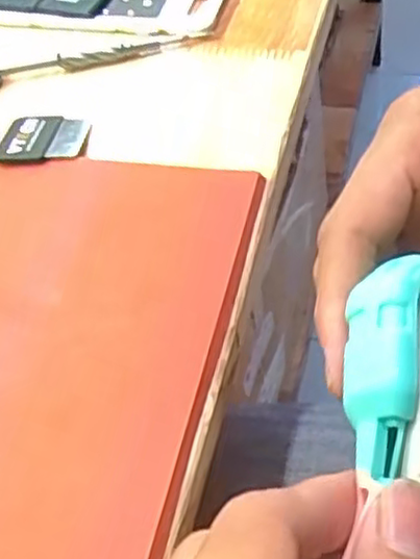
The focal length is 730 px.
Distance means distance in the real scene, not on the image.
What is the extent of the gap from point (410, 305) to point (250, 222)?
0.436ft

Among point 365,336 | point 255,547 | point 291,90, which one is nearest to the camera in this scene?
point 255,547

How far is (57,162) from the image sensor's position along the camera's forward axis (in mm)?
337

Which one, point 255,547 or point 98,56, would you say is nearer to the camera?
point 255,547

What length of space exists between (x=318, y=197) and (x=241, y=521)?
87.5 cm

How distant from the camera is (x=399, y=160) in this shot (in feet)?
0.688

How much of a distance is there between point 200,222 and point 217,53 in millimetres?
119

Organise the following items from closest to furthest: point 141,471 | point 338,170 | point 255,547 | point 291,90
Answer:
1. point 255,547
2. point 141,471
3. point 291,90
4. point 338,170

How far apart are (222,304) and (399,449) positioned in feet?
0.401

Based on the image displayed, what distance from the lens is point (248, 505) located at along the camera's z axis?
15.5cm

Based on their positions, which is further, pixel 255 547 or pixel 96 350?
pixel 96 350

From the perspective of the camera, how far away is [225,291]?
292 millimetres

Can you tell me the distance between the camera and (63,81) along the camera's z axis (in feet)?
1.256

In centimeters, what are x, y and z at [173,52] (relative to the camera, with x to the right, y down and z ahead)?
(-2.0, -12.2, 38.3)

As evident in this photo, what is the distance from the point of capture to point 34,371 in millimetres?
278

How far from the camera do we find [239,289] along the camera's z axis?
0.965 ft

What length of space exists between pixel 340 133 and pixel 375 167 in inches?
34.71

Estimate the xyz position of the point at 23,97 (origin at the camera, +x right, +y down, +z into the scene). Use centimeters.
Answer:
(-9.9, -9.7, 38.2)

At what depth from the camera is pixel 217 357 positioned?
278 mm

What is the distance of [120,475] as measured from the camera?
254mm

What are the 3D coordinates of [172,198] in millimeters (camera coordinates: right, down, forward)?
(-16, -36, 319)

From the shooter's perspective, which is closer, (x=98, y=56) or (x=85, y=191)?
(x=85, y=191)

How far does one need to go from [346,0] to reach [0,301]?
108.8 centimetres
